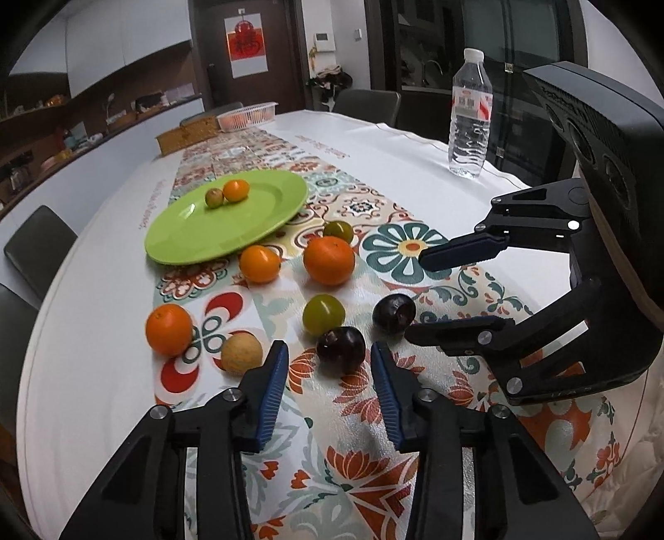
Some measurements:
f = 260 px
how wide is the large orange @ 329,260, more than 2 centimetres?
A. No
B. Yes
B. Yes
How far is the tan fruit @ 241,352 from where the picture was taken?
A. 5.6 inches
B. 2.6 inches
A. 5.6 inches
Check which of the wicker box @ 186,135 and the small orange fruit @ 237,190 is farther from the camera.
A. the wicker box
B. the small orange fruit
A. the wicker box
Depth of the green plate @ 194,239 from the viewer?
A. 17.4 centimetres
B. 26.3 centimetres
B. 26.3 centimetres
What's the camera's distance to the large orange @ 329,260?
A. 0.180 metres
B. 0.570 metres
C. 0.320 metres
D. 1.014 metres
A. 0.180 metres
